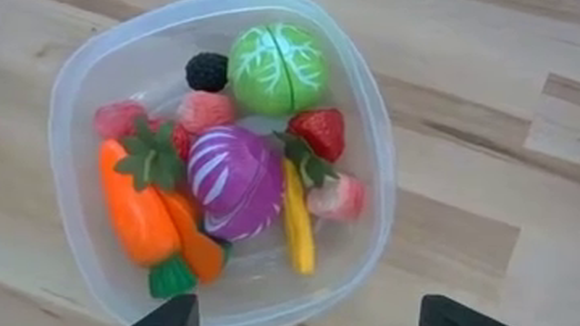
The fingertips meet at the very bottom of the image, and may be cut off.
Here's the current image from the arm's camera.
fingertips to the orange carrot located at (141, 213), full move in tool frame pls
Left by 8.0 centimetres / down by 3.2 centimetres / forward by 16.3 centimetres
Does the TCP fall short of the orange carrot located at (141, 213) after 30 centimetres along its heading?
No
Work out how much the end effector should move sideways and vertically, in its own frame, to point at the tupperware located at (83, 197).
Left by 12.9 centimetres / down by 3.9 centimetres
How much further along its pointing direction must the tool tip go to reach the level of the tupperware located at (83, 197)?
About 21.4 centimetres
